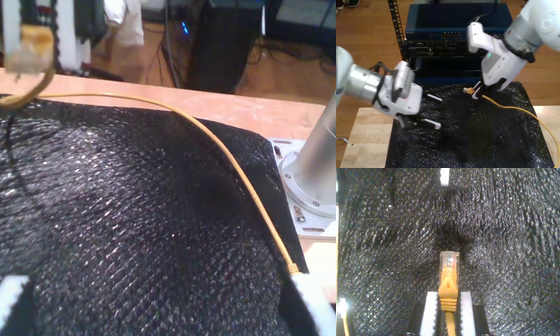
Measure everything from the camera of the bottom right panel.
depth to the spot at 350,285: 418mm
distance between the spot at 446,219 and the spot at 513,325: 228mm
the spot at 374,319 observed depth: 406mm
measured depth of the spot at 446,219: 407mm
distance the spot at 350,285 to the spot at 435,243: 187mm
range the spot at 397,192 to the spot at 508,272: 260mm
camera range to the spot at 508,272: 390mm
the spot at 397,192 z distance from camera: 419mm
